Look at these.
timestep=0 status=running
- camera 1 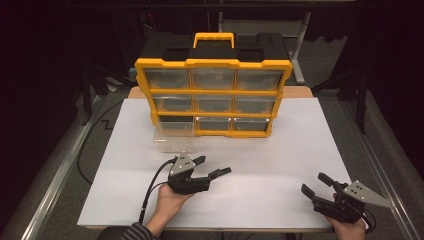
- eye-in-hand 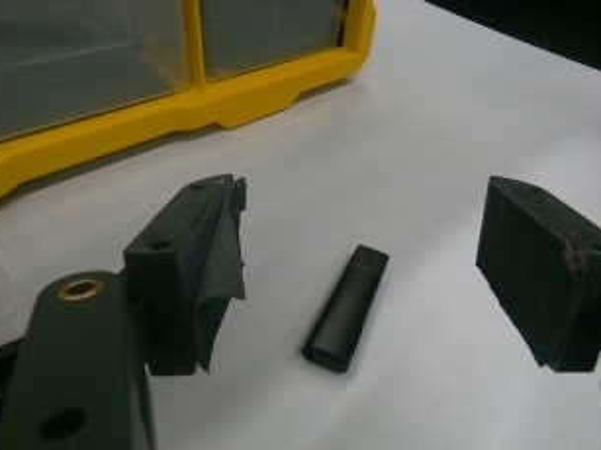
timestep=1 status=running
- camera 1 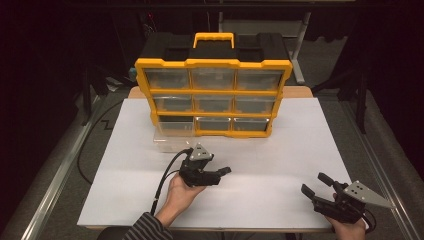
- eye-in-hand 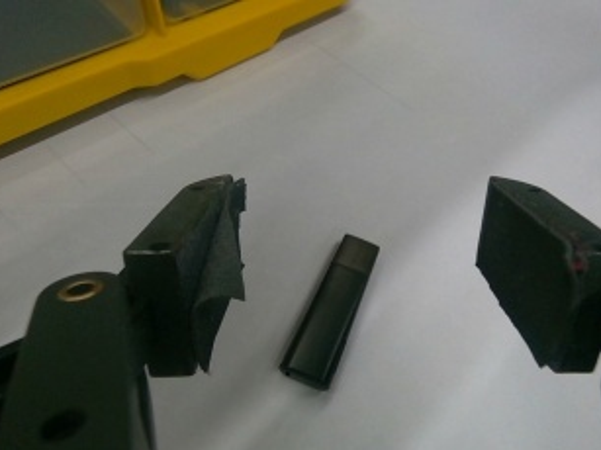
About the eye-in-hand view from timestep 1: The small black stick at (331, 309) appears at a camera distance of 0.152 meters.
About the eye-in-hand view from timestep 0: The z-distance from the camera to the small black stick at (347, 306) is 0.167 meters.
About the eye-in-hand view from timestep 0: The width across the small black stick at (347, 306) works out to 0.015 meters.
